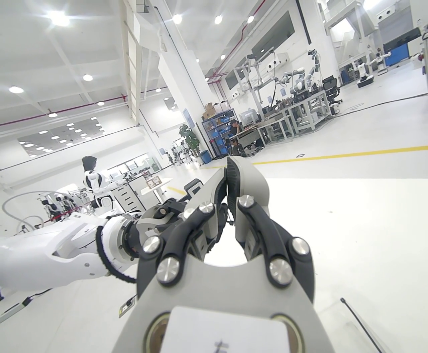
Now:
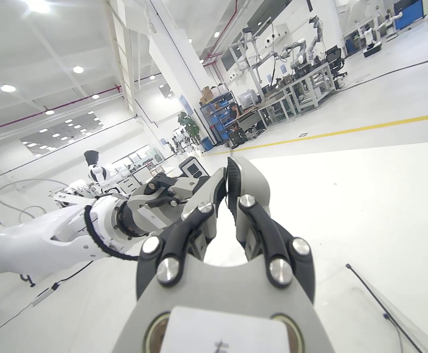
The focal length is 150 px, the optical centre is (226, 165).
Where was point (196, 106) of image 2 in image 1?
[198, 120]
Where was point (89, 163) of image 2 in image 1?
[85, 169]
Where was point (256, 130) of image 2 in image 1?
[255, 147]
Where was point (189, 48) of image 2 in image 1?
[196, 67]
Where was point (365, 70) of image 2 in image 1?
[359, 99]
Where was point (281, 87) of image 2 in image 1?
[280, 108]
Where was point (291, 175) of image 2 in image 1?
[289, 199]
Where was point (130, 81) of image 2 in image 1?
[136, 92]
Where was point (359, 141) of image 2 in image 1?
[353, 166]
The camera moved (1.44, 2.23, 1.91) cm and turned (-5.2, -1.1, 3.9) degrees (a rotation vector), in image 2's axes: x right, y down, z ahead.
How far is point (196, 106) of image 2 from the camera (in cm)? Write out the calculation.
Same point in image 1: (198, 120)
Lens distortion: small
Corrected for the turn = (198, 120) rotated by (5.2, 1.1, -3.9) degrees = (197, 107)
Shift in x = 197 - 196 = 1 px, too small to triangulate
Depth by eye: about 456.2 cm
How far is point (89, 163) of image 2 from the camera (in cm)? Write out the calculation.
Same point in image 1: (85, 169)
Lens distortion: small
Corrected for the turn = (85, 169) rotated by (5.2, 1.1, -3.9) degrees = (91, 165)
Shift in x = 91 - 89 = 2 px, too small to triangulate
Depth by eye: about 235.4 cm
